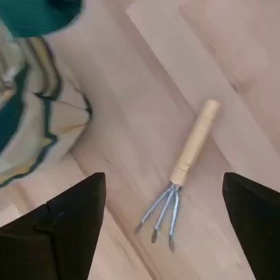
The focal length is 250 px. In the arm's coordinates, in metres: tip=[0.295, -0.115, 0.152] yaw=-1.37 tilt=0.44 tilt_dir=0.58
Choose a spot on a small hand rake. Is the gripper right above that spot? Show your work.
Small hand rake: pixel (180, 173)
Spot straight below the gripper: (179, 169)
Gap right in the image ≈ 0.002 m
Gap up in the image ≈ -0.005 m
Image right, in the arm's axes = (cos(yaw), sin(yaw)) = (cos(-1.37), sin(-1.37)) = (0.199, -0.980)
Image up, in the arm's axes = (-sin(yaw), cos(yaw)) = (0.980, 0.199)
Move = gap right × image right + gap up × image up = 0.002 × (0.199, -0.980) + (-0.005) × (0.980, 0.199) = (-0.005, -0.003) m
Goal = tip + move = (0.295, -0.115) + (-0.005, -0.003) = (0.290, -0.118) m
Distance to move = √((-0.005)² + (-0.003)²) = 0.006 m
Lined up (within 0.02 m)? 0.006 < 0.02, so yes
